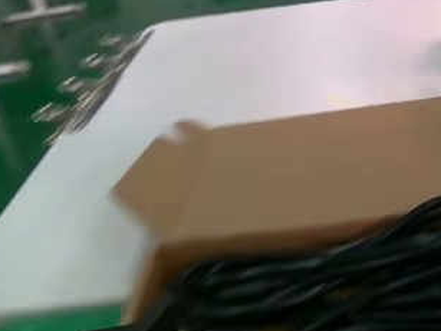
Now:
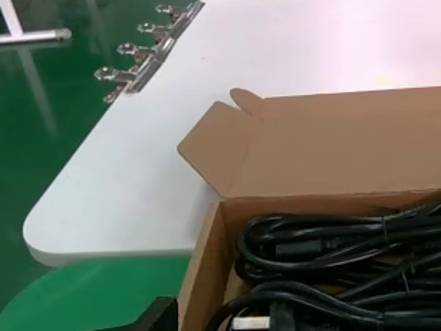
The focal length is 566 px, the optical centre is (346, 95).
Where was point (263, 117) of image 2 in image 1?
[208, 148]
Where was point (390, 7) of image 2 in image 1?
[341, 24]
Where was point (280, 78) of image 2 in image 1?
[230, 105]
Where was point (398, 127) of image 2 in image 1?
[349, 150]
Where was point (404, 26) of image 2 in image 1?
[356, 43]
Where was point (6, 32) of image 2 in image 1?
out of view
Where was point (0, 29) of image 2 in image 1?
out of view
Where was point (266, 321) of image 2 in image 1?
out of view
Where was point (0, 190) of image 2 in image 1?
out of view
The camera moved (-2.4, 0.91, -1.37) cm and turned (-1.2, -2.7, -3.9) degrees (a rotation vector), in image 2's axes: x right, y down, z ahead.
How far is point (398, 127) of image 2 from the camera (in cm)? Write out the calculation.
Same point in image 1: (349, 150)
Lens distortion: small
With the camera's turn undone = (349, 150) rotated by (1.2, 2.7, 3.9) degrees = (372, 139)
Shift in x = 372 - 398 = -26 px
Pixels from centre = 372 - 346 = 26 px
Depth = (focal length * move right - pixels from centre * move ahead) / shift = (566 * (-2.4) - 26 * (-1.37)) / (-26) = (-1358.4 - (-35.62)) / (-26) = -1322.78 / (-26) = 50.9 cm
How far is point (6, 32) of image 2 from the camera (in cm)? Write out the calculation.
Same point in image 1: out of view, so can't triangulate
Depth by eye ~ 296.8 cm
